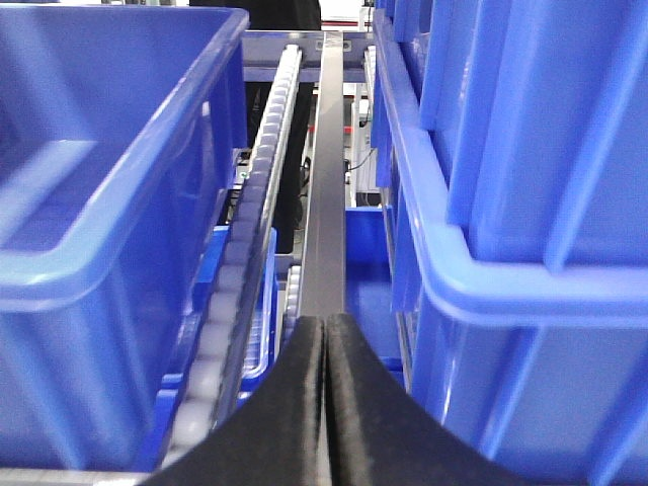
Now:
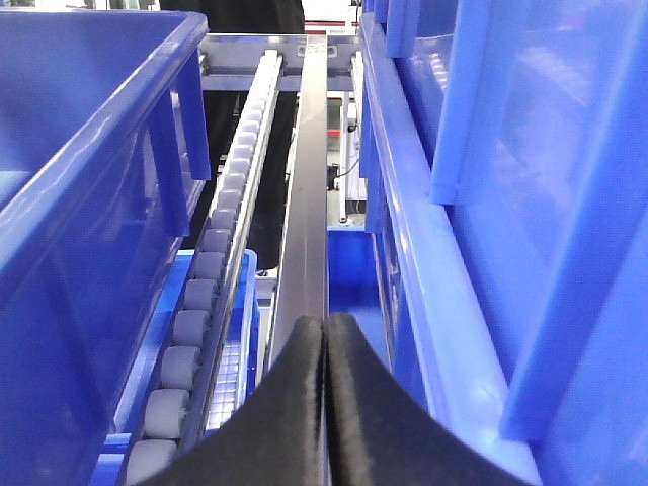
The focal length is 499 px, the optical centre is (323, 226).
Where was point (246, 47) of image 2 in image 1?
[269, 42]
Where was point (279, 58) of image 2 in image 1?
[299, 52]
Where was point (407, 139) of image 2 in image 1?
[406, 96]
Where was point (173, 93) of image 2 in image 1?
[225, 77]
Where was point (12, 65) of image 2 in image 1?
[88, 52]
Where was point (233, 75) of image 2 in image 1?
[257, 67]
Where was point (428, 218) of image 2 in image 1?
[417, 138]
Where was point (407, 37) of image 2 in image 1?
[409, 26]
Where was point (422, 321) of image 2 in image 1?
[409, 186]
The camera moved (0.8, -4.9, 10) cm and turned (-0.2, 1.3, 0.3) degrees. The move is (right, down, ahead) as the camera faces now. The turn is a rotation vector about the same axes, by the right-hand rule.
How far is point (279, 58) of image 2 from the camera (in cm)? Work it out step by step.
Match in image 1: (299, 52)
Lens distortion: small
Corrected for the turn = (299, 52) rotated by (0.2, -1.3, -0.3) degrees = (287, 50)
Shift in x = 287 - 279 = 8 px, too small to triangulate
Depth by eye ≈ 93.2 cm
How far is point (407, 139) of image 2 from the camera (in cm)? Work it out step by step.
Match in image 1: (406, 96)
Lens distortion: small
Corrected for the turn = (406, 96) rotated by (0.2, -1.3, -0.3) degrees = (394, 94)
Shift in y = 94 - 139 = -45 px
Pixels from centre = 94 - 226 = -132 px
Depth = (focal length × move down - pixels from centre × move ahead) / shift = (499 × (-4.9) - (-132) × 10) / (-45) = (-2445.1 - (-1320)) / (-45) = -1125.1 / (-45) = 25.0 cm
